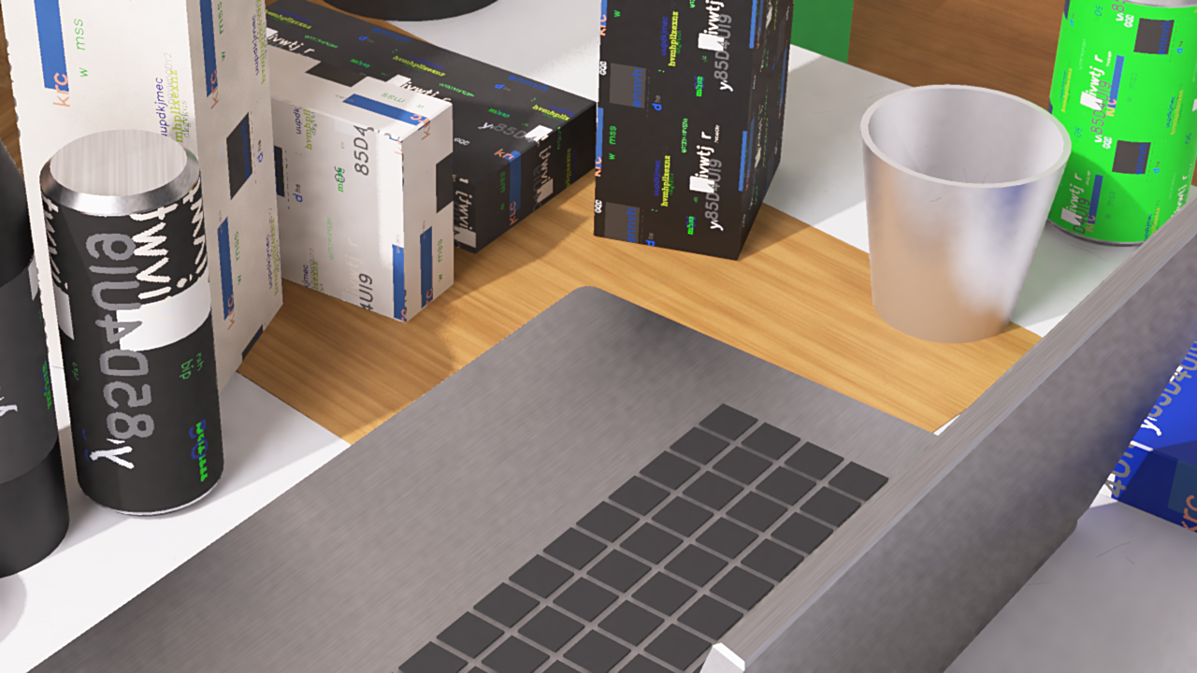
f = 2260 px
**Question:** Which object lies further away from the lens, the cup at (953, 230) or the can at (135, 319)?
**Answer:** the cup

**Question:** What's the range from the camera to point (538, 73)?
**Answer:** 110.3 centimeters

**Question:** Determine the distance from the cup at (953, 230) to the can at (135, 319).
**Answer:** 31.8 centimeters

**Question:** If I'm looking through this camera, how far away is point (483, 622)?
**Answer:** 75.1 centimeters

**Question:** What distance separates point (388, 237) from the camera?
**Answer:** 89.9 centimeters

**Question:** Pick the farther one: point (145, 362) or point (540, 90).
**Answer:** point (540, 90)

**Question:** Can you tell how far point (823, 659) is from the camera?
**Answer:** 52.9 centimeters

